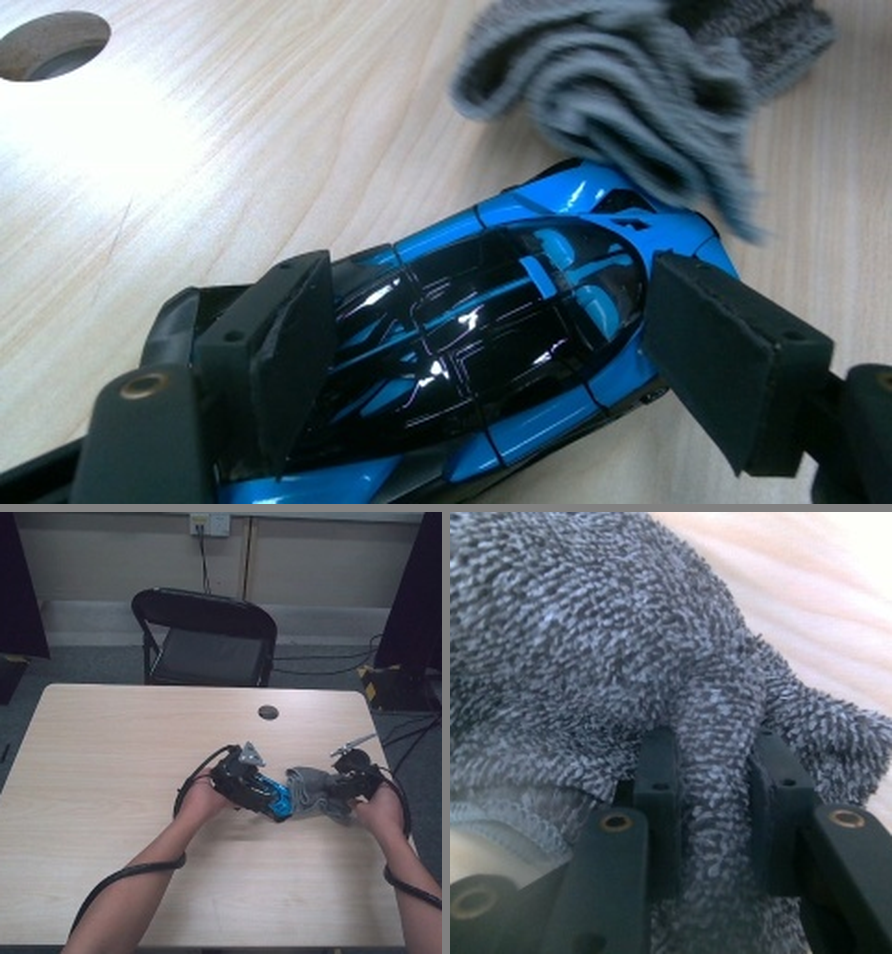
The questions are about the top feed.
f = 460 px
* **the counter seen at (213, 177) z-depth (cm):** 17
* **measured depth of the blue toy car seen at (496, 316) (cm):** 9
* **more distant of the point at (775, 20) / the point at (828, 450):** point at (775, 20)
* **the blue toy car seen at (496, 316) distance from the counter seen at (213, 177) (cm):** 13
* **deeper object, the point at (278, 55) vs the point at (554, 28):** point at (278, 55)
* **range to the point at (42, 153) (cm):** 17
